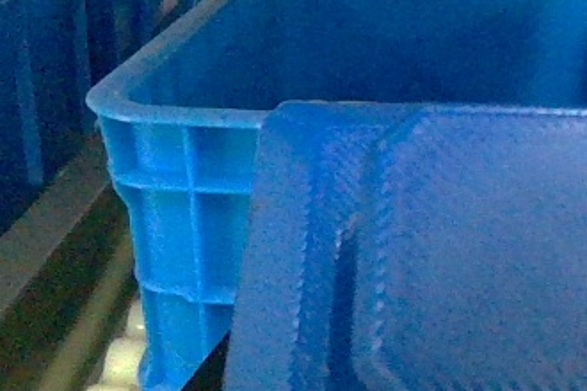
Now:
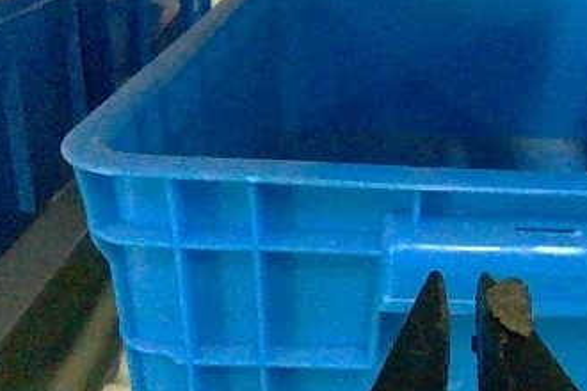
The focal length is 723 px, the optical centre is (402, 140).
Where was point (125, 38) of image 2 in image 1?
[128, 23]
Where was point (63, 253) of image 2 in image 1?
[72, 220]
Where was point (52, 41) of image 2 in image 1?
[60, 21]
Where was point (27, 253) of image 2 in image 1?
[38, 220]
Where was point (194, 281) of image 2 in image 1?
[206, 224]
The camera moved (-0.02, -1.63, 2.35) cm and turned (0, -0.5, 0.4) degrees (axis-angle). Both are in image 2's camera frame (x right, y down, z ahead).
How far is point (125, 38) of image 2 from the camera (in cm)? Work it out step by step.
Same point in image 1: (128, 23)
Lens distortion: small
With the camera's turn undone = (128, 23) rotated by (0, 0.5, -0.4) degrees = (134, 25)
Parallax in y = 25 - 38 = -13 px
Pixels from centre = 25 - 140 = -115 px
Depth = (focal length * move down - pixels from centre * move ahead) / parallax = (723 * (-1.63) - (-115) * 2.35) / (-13) = (-1178.49 - (-270.25)) / (-13) = -908.24 / (-13) = 69.9 cm
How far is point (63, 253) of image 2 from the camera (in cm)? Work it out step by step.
Same point in image 1: (72, 220)
Lens distortion: small
With the camera's turn undone = (72, 220) rotated by (0, 0.5, -0.4) degrees = (80, 222)
Parallax in y = 222 - 253 = -31 px
Pixels from centre = 222 - 140 = 82 px
Depth = (focal length * move down - pixels from centre * move ahead) / parallax = (723 * (-1.63) - 82 * 2.35) / (-31) = (-1178.49 - 192.7) / (-31) = -1371.19 / (-31) = 44.2 cm
